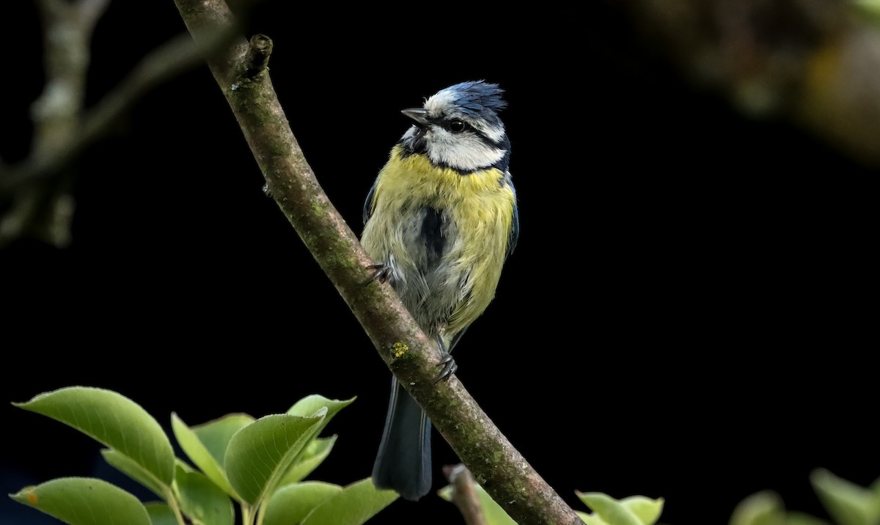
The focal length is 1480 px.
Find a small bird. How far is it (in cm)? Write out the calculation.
Pixel: (438, 246)
Endpoints: (403, 495), (466, 83)
Size in pixels = sqrt((466 - 403)^2 + (495 - 83)^2) = 417 px
Actual size ≈ 12.8 cm
Distance from the camera = focal length * actual size / size in pixels = 1480 * 12.8 / 417 = 45.4 cm
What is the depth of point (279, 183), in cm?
34.3
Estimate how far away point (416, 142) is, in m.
0.463
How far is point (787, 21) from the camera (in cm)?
61.4
